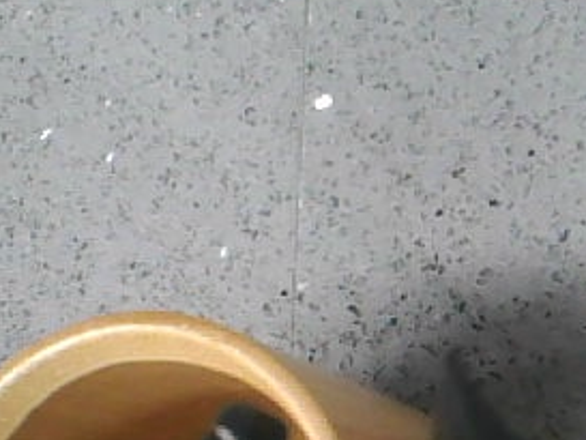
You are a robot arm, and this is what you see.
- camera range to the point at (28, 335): 34.3 cm
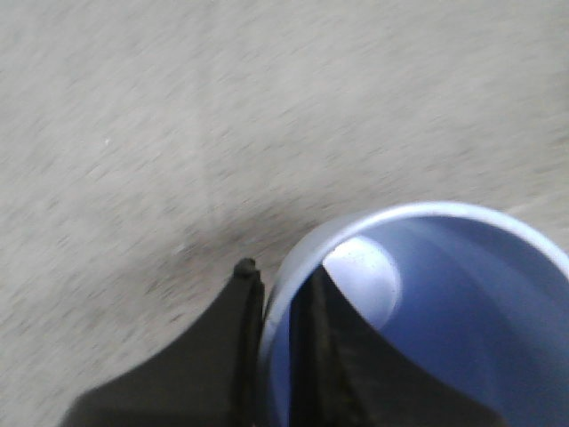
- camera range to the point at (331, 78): 31.7 cm
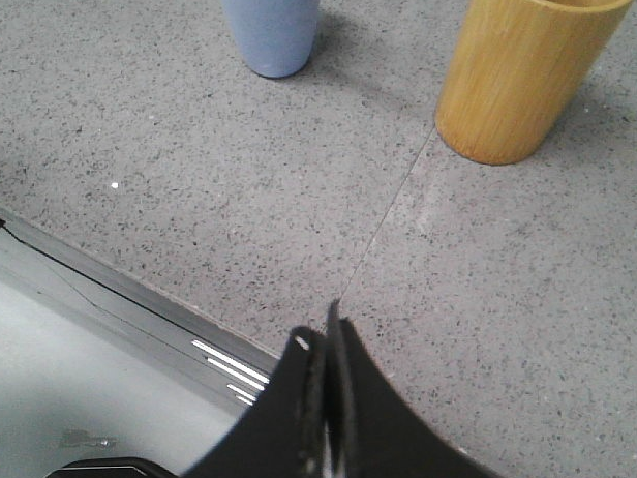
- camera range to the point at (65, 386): 106.9 cm
